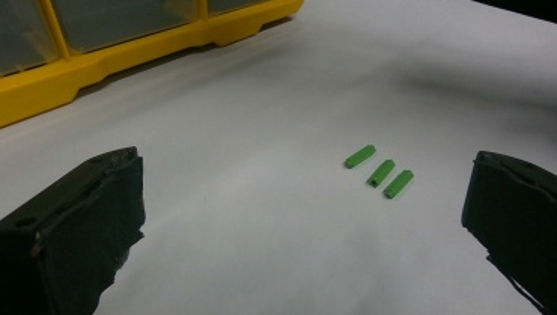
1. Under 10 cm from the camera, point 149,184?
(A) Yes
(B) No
B
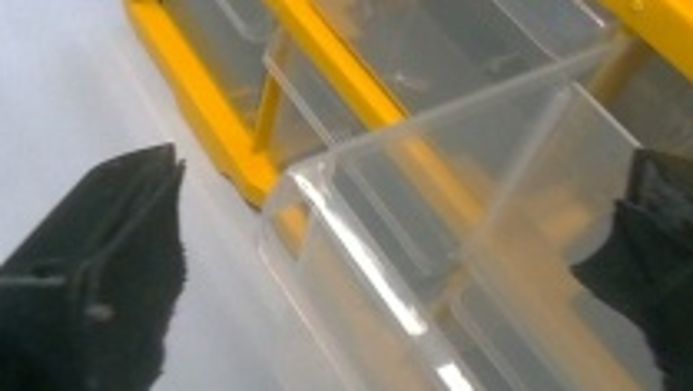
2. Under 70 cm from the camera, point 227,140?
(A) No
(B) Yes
B
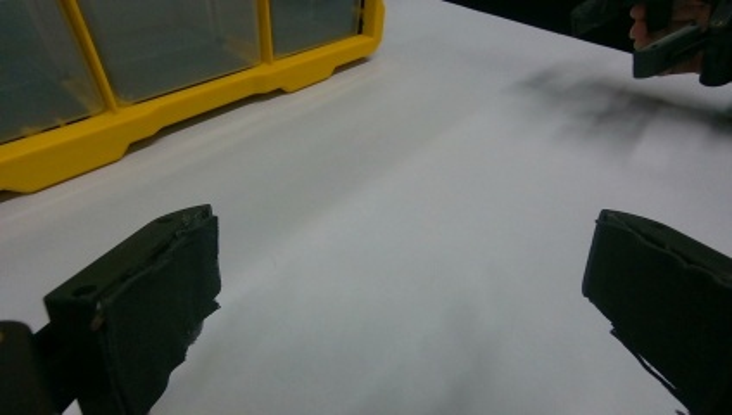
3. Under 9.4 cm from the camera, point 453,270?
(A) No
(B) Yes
A
